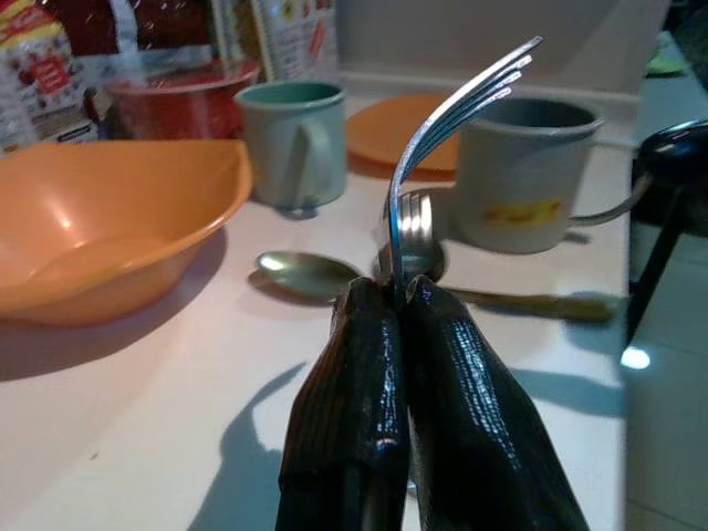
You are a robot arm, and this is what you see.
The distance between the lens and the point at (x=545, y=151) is 0.25 m.
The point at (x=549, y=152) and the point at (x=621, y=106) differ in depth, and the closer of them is the point at (x=549, y=152).
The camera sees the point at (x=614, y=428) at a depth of 0.18 m.
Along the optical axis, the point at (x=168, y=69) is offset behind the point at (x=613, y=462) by 0.25 m.
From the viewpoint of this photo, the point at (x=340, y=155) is 0.34 m away.
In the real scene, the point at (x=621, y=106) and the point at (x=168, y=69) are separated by 0.46 m, point to point.
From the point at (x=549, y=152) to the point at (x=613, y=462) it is 0.16 m.
